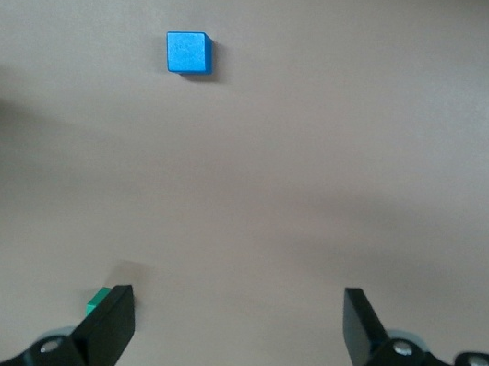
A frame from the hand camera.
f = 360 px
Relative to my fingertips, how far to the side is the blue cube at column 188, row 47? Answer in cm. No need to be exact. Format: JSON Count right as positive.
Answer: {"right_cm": -8}
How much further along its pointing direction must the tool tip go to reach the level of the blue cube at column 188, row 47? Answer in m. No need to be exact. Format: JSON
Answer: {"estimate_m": 0.31}
